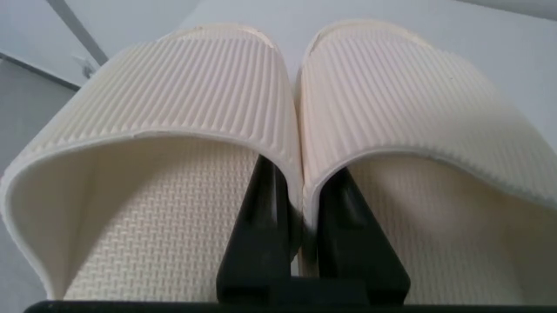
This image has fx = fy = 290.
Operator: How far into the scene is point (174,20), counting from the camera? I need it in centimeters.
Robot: 43.5 centimeters.
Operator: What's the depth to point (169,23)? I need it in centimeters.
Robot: 44.2 centimeters.
